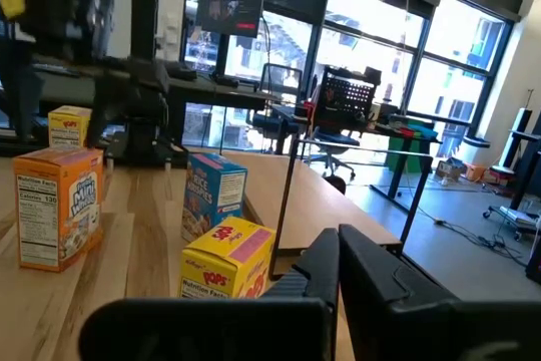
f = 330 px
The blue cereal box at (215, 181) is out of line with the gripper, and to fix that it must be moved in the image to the right.
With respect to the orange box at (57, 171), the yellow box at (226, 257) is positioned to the right in the frame.
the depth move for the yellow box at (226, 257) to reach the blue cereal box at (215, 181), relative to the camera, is farther
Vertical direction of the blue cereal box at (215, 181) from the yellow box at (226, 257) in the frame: up
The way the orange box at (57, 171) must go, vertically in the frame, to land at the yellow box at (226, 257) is down.
